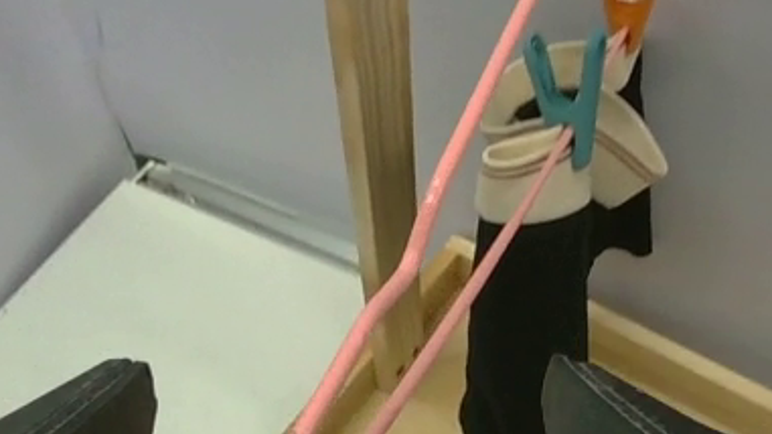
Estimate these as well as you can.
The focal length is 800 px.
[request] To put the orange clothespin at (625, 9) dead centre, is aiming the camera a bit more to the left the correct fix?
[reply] no
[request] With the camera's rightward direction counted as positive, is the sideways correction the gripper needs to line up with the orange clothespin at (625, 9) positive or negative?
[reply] positive
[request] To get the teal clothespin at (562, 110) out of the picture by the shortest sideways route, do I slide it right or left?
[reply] right
